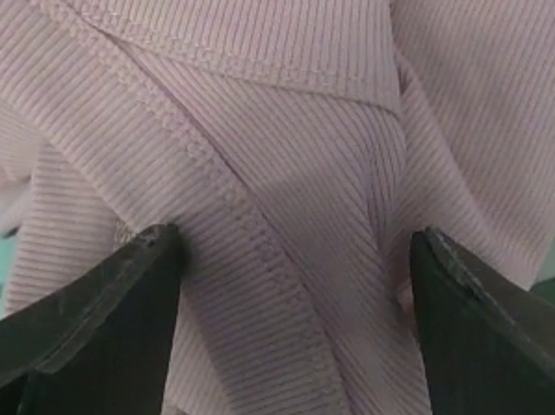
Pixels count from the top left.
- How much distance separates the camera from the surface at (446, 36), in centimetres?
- Roughly 15.5 centimetres.
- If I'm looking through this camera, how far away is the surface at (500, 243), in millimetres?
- Close to 159 millimetres.
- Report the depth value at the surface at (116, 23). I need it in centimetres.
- I'd say 14.4 centimetres.
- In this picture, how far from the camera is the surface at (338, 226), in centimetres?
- Its depth is about 14.4 centimetres.
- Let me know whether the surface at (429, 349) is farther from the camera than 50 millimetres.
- yep
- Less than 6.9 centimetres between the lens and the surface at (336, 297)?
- nope
